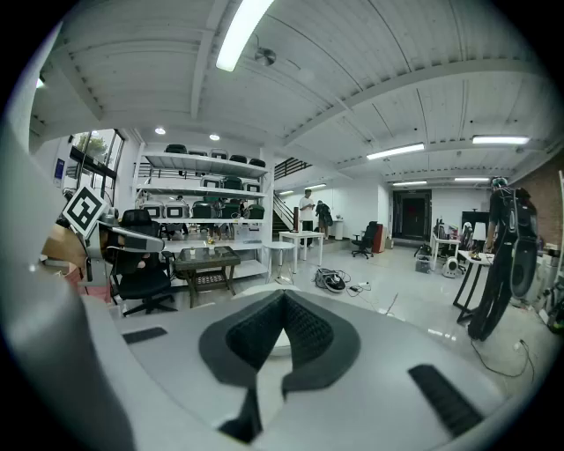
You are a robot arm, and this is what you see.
**Could you estimate how far pixel <167, 229> is from the camera? Report lengths in cm. Answer in JSON.**
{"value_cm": 190}

**Say the depth of pixel <374, 148>. Report lengths in cm. Answer in JSON.**
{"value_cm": 268}

**how far pixel <236, 188> from pixel <211, 248>
Report lengths in cm. Answer in JSON.**
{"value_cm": 103}

**Which of pixel <303, 164> and pixel <298, 124> is at the front, depth-wise? Answer in JSON.**
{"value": "pixel <298, 124>"}

**From the camera's point of view, is pixel <211, 248> or pixel <284, 114> farther away? Answer in JSON.**
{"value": "pixel <284, 114>"}

**What distance separates pixel <236, 188> from the camera? Report lengths in cm. Answer in JSON.**
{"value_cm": 205}

**From pixel <374, 148>, how far is pixel <298, 124>? Report lengths in cm. Answer in JSON.**
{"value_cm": 202}

